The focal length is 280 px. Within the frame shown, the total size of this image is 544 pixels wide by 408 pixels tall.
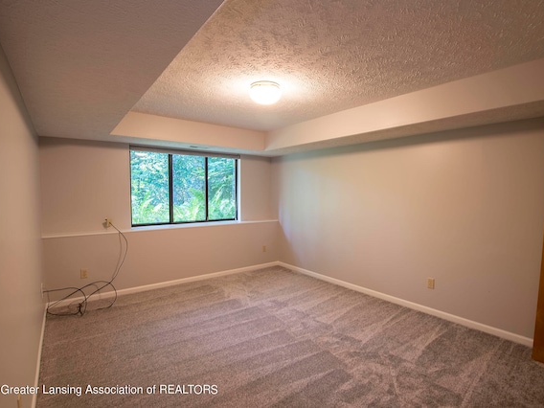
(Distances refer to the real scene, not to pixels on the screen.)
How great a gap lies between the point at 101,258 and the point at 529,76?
15.2 ft

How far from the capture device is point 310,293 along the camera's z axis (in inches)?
147

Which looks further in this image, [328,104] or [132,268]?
[132,268]

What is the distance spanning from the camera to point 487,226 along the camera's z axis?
267 centimetres

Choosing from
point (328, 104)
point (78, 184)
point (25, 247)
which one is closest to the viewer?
point (25, 247)

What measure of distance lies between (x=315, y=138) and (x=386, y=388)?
2691 millimetres

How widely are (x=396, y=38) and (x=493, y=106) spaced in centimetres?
110

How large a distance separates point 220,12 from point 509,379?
3061 mm

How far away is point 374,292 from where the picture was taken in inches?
142

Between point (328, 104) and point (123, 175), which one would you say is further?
point (123, 175)

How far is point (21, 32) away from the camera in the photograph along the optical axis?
1166 millimetres

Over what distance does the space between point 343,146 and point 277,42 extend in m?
2.49

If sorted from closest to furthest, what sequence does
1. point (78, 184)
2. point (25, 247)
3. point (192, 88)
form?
point (25, 247)
point (192, 88)
point (78, 184)

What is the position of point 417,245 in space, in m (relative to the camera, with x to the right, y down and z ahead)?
(1.70, 0.49, 3.20)

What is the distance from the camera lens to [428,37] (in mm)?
1617

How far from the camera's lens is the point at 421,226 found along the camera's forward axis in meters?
3.15

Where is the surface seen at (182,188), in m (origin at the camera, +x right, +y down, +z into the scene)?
(-1.44, -0.25, 4.47)

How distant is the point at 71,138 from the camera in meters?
3.45

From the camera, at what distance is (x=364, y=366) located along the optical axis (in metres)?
2.16

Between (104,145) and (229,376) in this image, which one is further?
(104,145)

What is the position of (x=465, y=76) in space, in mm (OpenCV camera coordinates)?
(1548, -1020, 2178)

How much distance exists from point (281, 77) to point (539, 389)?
9.64 feet

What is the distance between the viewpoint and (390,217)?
11.3 ft
